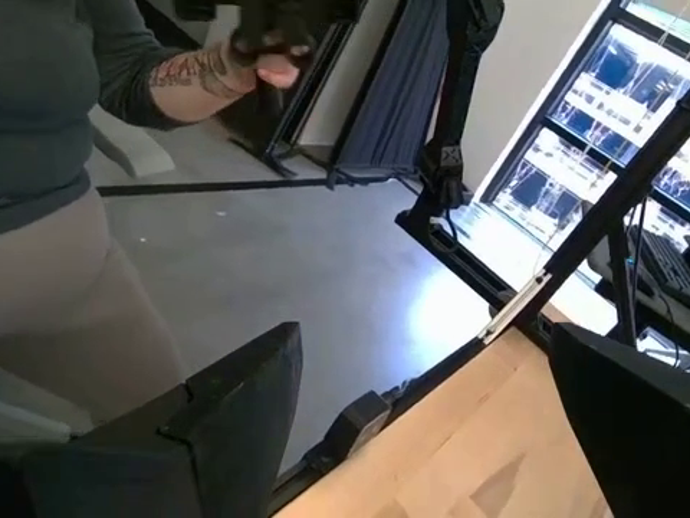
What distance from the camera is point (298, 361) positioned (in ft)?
0.342

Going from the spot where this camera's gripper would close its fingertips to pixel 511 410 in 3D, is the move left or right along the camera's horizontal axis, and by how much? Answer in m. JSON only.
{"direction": "right", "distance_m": 0.190}

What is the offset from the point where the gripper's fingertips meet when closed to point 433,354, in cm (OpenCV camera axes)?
(37.2, 40.3, 192.2)

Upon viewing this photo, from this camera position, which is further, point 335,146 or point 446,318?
point 335,146

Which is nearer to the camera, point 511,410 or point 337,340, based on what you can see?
point 511,410

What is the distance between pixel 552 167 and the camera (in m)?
3.571

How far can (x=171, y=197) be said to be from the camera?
209.4cm

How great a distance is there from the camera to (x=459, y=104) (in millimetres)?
692

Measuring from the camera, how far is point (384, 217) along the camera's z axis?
291.6 cm

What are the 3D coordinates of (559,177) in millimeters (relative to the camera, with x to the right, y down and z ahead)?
(1711, -648, 3554)

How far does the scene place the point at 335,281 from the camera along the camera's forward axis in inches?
84.66

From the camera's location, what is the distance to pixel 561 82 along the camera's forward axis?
11.240 feet

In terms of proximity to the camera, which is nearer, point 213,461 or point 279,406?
point 213,461

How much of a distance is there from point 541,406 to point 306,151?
2784 millimetres

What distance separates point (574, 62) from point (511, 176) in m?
0.964

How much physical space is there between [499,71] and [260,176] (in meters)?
2.093

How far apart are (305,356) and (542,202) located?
275.6cm

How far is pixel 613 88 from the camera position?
10.533ft

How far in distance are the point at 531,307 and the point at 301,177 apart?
2.253 metres

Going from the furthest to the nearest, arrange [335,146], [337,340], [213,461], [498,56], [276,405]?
1. [498,56]
2. [335,146]
3. [337,340]
4. [276,405]
5. [213,461]

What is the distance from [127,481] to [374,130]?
314.3 centimetres

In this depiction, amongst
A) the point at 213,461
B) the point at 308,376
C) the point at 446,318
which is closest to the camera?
the point at 213,461

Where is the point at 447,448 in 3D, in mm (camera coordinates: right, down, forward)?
(108, 199, 480)

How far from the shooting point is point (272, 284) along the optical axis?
1936mm

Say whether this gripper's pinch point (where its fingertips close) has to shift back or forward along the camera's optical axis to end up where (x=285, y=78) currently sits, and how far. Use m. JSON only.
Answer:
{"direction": "forward", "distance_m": 0.366}

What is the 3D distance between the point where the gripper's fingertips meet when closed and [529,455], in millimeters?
506

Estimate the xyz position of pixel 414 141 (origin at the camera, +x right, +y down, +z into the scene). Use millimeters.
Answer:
(523, -869, 3426)
